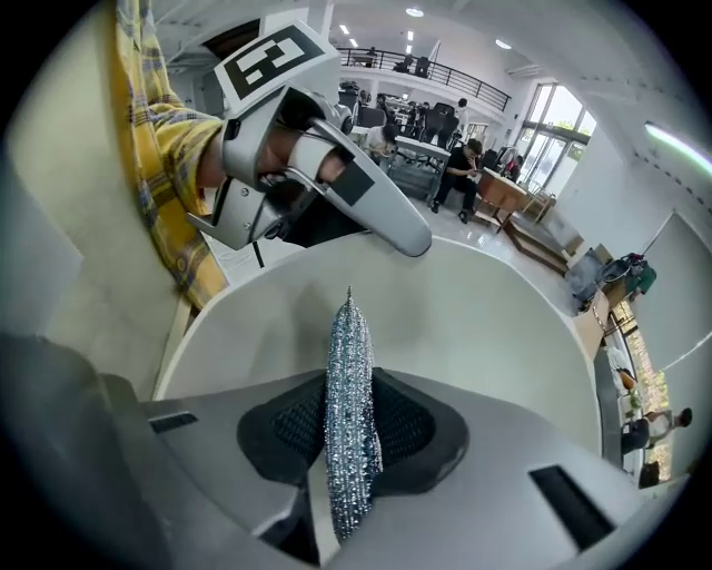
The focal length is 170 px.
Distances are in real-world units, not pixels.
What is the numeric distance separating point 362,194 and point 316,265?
5.7 centimetres

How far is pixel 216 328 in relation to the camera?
7.7 centimetres

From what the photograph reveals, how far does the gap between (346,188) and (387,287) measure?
3.47 inches

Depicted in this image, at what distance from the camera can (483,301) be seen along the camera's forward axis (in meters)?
0.145

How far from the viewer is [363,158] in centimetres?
8.1

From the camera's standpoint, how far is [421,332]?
17.0 centimetres

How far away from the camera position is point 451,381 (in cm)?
16.2

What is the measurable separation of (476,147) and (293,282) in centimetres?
239.2

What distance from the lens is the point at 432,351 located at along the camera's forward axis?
17.4 cm

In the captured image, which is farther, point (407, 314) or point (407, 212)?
point (407, 314)

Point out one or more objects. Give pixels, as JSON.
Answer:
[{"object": "scrubber", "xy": [348, 345]}]

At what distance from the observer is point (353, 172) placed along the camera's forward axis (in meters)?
0.082

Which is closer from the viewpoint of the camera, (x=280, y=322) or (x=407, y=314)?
(x=280, y=322)

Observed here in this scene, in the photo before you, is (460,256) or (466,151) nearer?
(460,256)

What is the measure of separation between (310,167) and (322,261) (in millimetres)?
61

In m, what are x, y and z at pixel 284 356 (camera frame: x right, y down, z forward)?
(-0.061, 0.061, 0.129)

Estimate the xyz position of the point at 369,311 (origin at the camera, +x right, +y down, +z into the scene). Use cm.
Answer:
(1.2, 2.5, 15.6)

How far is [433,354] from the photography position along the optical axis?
17.3cm
